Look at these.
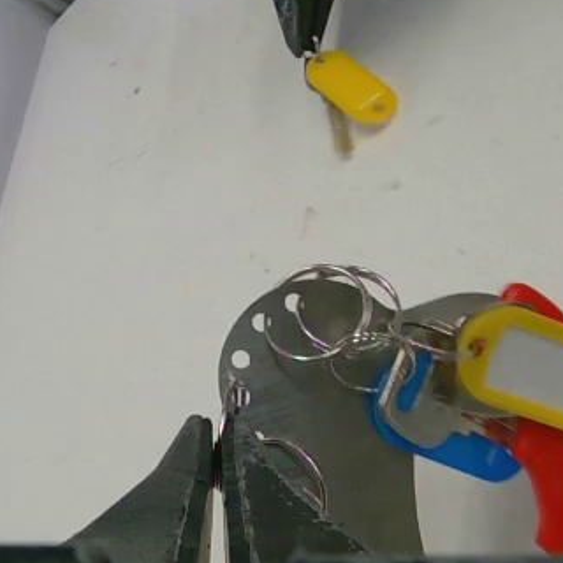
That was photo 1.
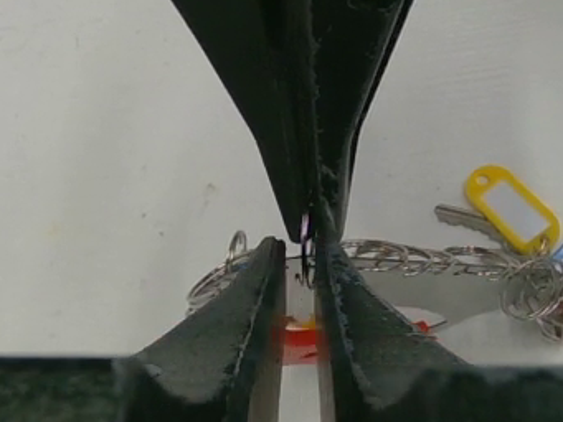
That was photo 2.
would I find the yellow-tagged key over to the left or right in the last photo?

right

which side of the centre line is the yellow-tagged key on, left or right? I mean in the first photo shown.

right

